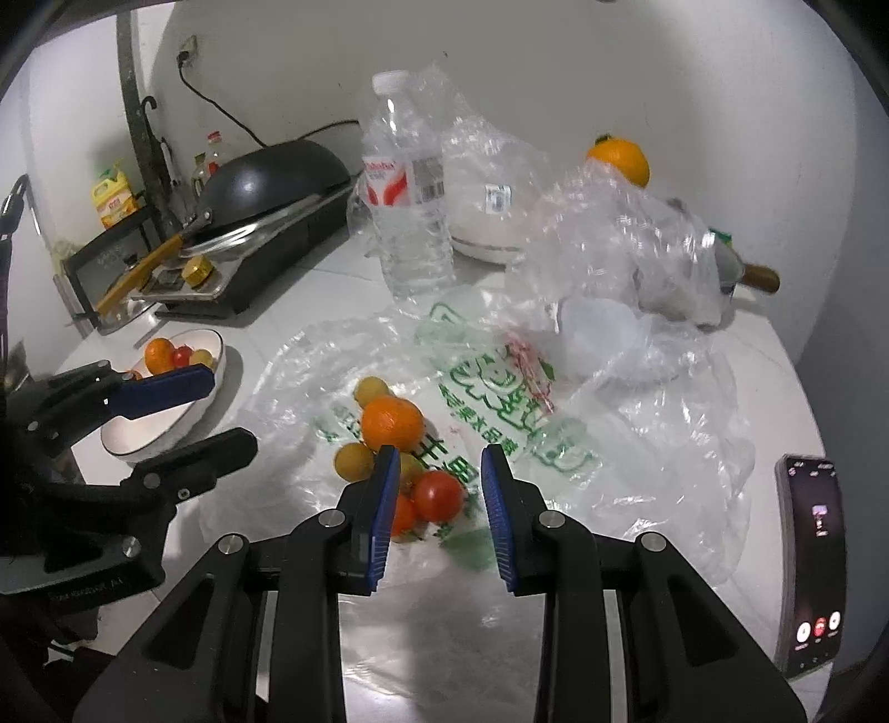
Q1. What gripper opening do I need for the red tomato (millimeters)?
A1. 28 mm

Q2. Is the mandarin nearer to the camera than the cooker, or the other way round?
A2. The mandarin

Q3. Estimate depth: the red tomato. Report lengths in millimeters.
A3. 166 mm

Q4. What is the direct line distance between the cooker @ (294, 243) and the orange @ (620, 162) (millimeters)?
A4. 469 mm

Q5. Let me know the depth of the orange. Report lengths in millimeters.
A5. 351 mm

